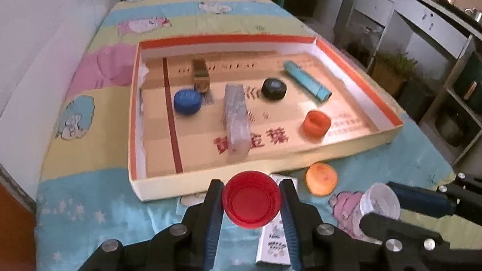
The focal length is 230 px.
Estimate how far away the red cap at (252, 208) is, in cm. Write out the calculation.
Physical span ≈ 3.0 cm
Edge pixels: (247, 171), (256, 229)
Span in pixels = sqrt((256 - 247)^2 + (229 - 171)^2) = 59 px
Depth = focal length * physical span / span in pixels = 230 * 3.0 / 59 = 11.7 cm
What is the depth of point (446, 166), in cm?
25.0
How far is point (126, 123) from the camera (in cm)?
21.6
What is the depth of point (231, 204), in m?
0.113
